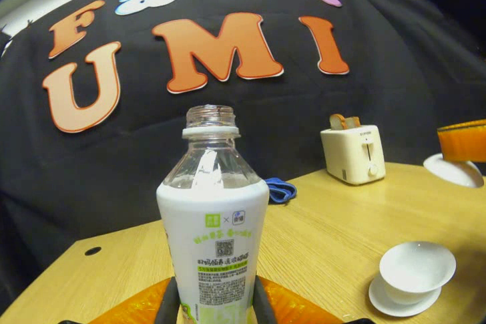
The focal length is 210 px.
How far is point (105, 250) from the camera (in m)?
0.468
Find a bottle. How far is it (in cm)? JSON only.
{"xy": [213, 238], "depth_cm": 9.0}
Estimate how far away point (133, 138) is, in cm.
54.4
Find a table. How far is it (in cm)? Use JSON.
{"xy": [340, 232], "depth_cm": 28.4}
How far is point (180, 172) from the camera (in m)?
0.097
